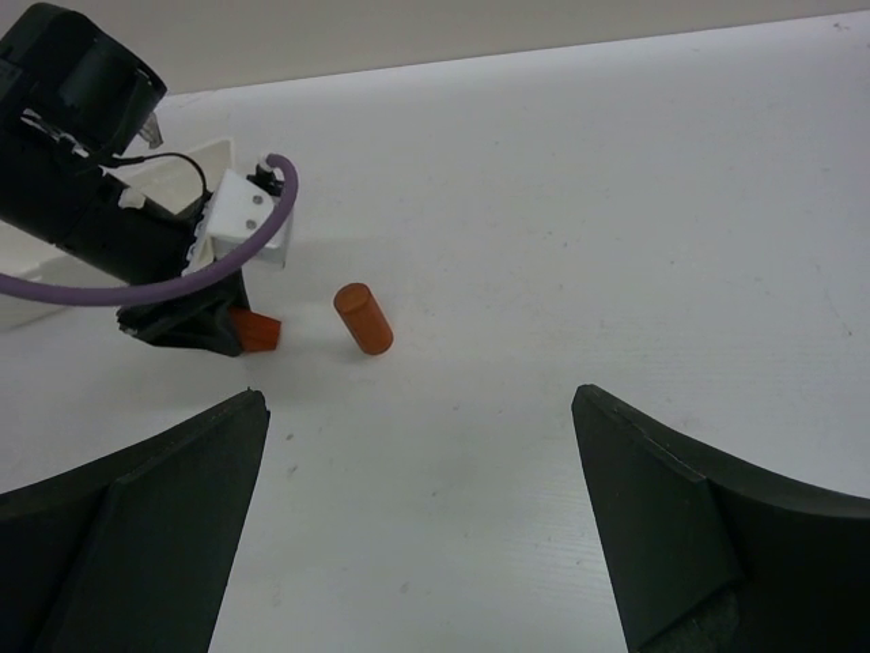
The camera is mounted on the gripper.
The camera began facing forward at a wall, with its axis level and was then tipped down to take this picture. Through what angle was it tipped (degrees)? 54°
